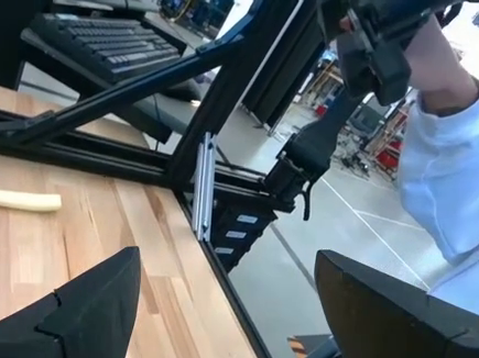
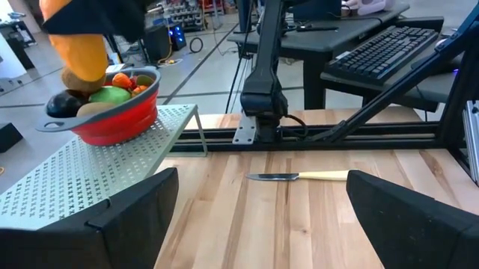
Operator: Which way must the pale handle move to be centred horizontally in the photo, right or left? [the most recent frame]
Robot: Left
